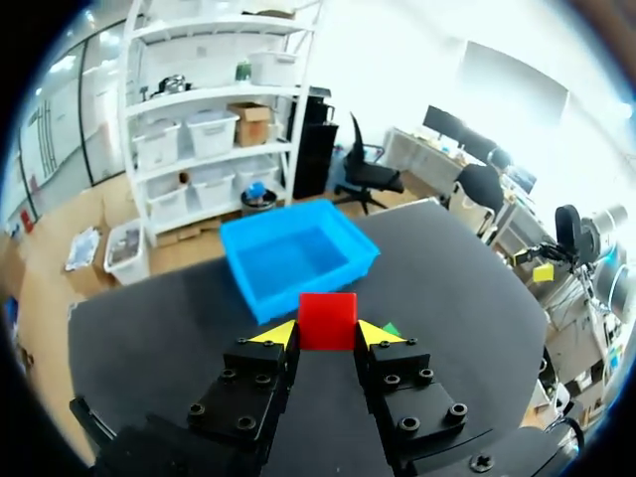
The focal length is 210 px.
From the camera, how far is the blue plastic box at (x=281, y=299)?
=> about 0.265 m
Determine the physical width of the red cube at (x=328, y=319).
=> about 0.033 m
